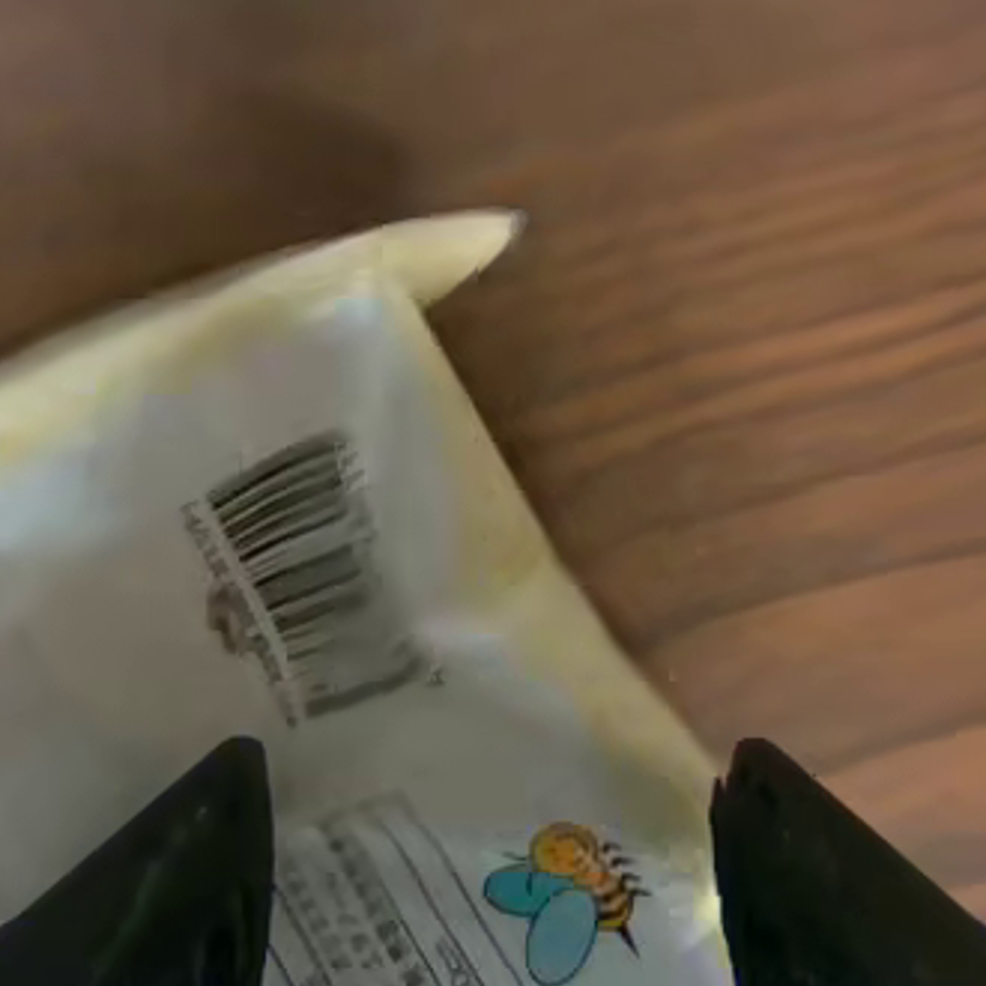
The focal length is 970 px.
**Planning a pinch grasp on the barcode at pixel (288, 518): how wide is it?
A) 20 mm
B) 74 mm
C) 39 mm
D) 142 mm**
A

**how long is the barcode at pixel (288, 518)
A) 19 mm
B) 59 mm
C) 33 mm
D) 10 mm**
C

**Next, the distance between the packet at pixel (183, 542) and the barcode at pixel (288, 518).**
14 mm

